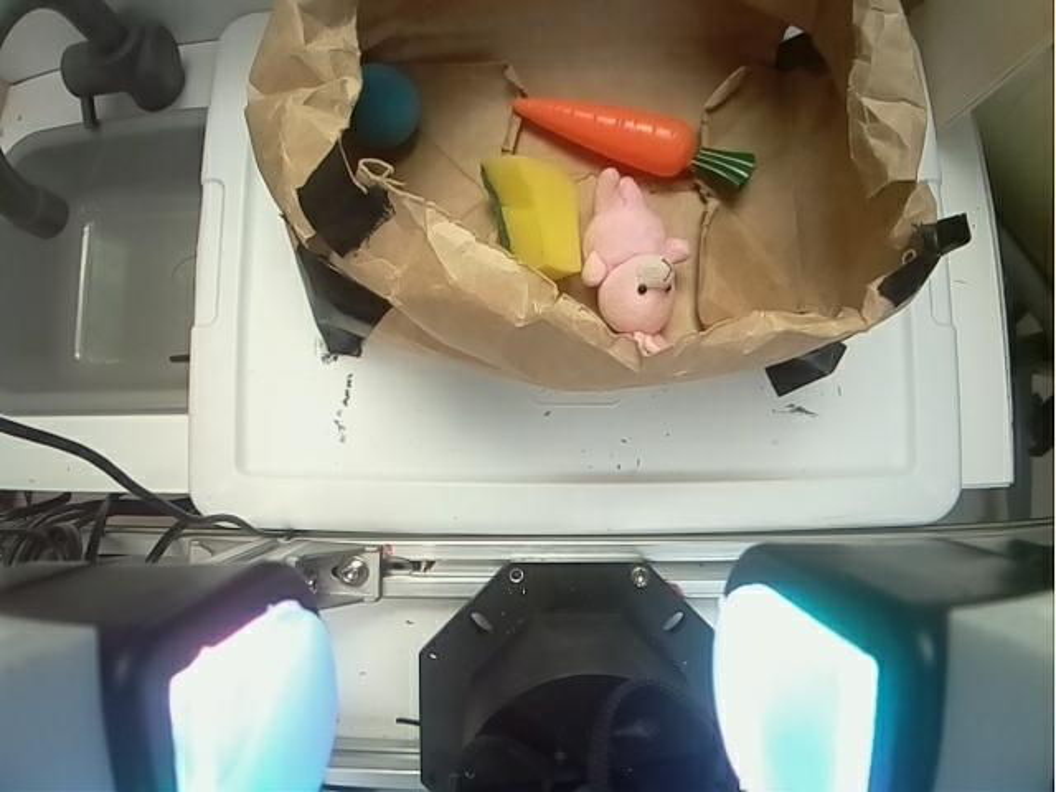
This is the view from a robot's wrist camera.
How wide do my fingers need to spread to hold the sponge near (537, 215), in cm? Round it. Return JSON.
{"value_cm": 4}

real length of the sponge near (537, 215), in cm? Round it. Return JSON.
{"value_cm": 6}

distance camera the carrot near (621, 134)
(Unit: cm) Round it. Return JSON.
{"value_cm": 27}

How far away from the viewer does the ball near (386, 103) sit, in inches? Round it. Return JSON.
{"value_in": 10}

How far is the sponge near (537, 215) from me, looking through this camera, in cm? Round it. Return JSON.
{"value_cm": 25}

